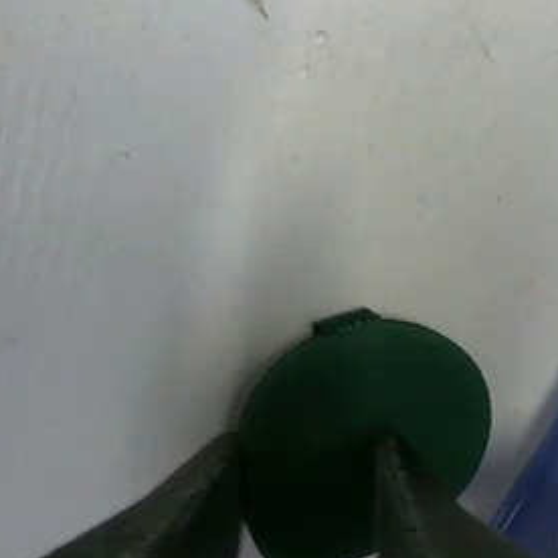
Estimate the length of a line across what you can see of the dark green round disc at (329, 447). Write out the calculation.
Real size ≈ 4.8 cm
Edges: (246, 504), (465, 356)
Size in pixels = √((465 - 246)² + (504 - 356)²) = 264 px
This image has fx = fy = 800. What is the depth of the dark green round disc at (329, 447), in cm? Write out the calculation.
Depth = focal length × real size / size in pixels = 800 × 4.8 / 264 = 14.5 cm
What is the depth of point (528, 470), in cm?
16.3
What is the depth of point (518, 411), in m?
0.156
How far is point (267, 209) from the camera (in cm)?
12.9
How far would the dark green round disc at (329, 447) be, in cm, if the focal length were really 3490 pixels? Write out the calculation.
Depth = focal length × real size / size in pixels = 3490 × 4.8 / 264 = 63.5 cm
